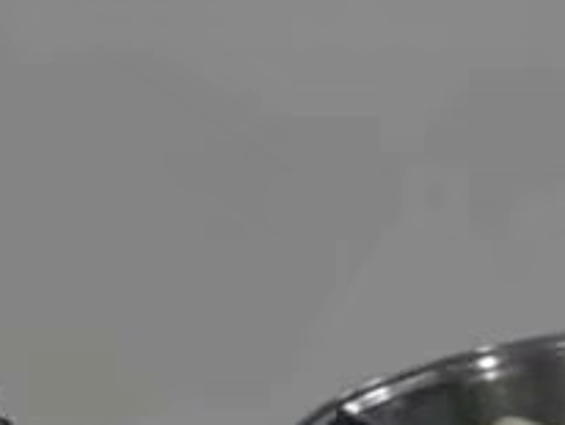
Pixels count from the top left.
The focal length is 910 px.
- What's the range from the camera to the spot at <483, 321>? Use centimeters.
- Somewhere near 74.6 centimeters.
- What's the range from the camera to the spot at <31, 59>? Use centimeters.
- Somewhere near 64.0 centimeters.
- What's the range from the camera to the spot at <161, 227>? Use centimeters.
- Somewhere near 67.3 centimeters.
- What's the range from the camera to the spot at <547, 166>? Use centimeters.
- Somewhere near 75.4 centimeters.
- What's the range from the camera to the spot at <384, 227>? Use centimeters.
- Somewhere near 72.0 centimeters.
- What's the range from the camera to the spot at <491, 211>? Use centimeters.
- Somewhere near 74.3 centimeters.
